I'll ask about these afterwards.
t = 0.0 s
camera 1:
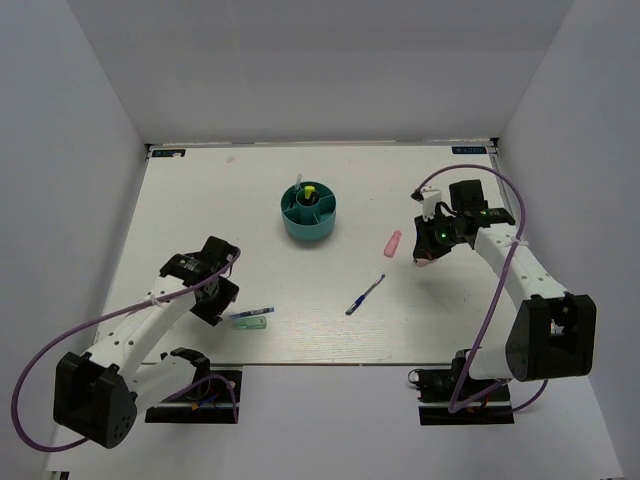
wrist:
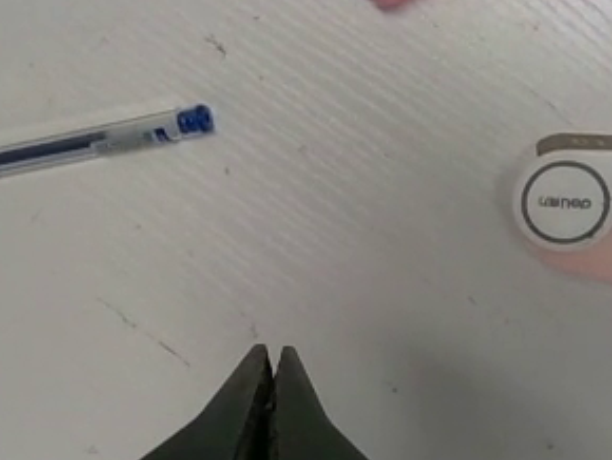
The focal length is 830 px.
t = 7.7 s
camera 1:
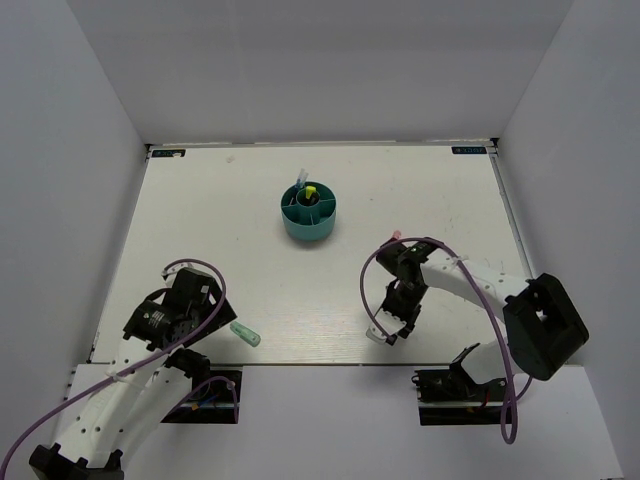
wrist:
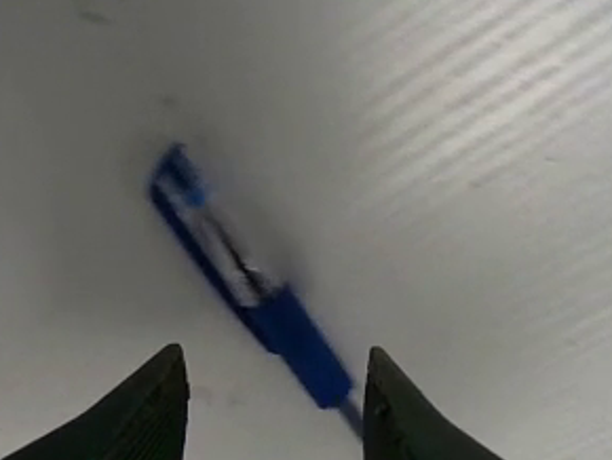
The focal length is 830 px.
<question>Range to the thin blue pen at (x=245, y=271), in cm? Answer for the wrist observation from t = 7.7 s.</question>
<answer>~17.6 cm</answer>
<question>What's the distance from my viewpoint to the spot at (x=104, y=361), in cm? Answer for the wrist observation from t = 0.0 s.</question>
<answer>~27.8 cm</answer>
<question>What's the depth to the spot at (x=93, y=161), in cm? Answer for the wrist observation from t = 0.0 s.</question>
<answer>~26.2 cm</answer>
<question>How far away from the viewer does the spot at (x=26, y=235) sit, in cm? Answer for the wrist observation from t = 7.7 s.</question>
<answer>~17.4 cm</answer>
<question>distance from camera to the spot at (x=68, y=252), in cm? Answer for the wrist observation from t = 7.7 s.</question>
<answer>~17.5 cm</answer>
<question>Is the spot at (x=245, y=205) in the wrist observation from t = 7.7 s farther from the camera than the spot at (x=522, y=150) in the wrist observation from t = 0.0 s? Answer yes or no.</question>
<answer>no</answer>
